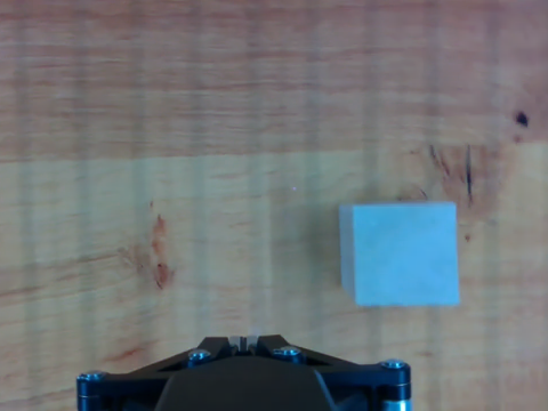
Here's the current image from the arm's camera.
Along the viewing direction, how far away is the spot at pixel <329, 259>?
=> 36.3 centimeters
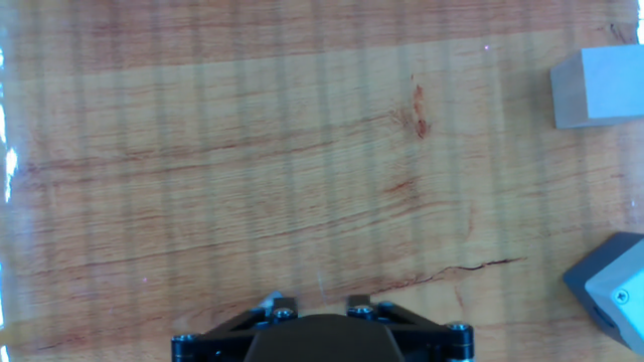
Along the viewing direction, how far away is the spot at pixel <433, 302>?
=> 44.1 centimeters
